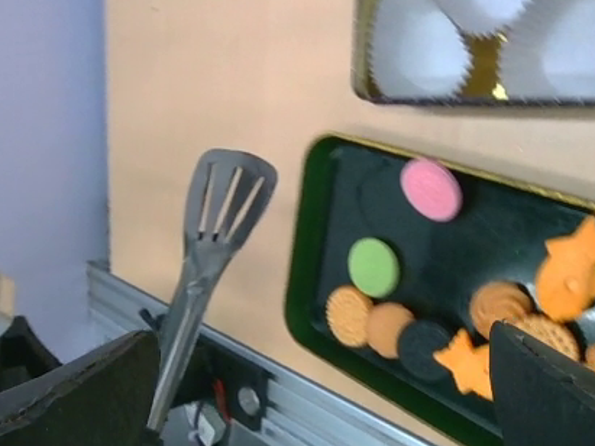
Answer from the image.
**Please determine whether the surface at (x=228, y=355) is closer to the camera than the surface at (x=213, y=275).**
No.

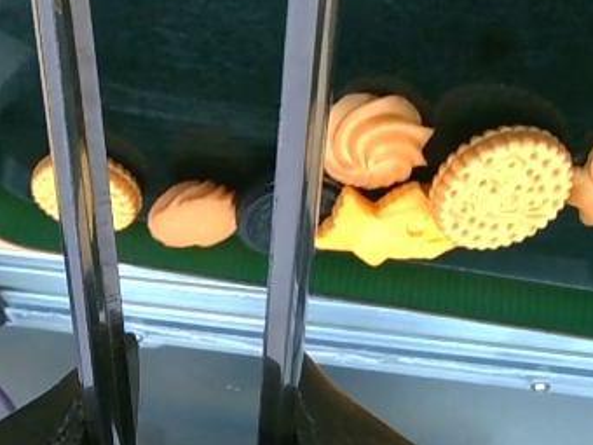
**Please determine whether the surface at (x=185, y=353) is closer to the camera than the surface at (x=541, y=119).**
No.

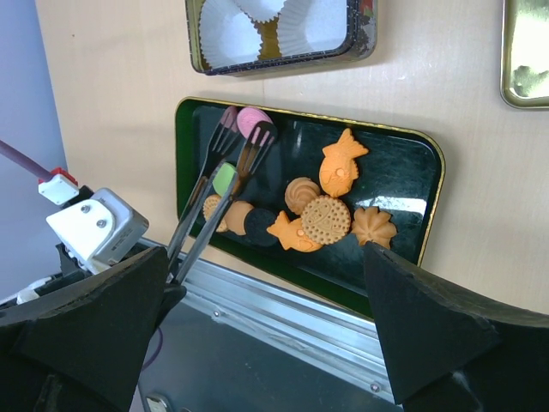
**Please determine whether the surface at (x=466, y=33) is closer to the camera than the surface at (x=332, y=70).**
Yes.

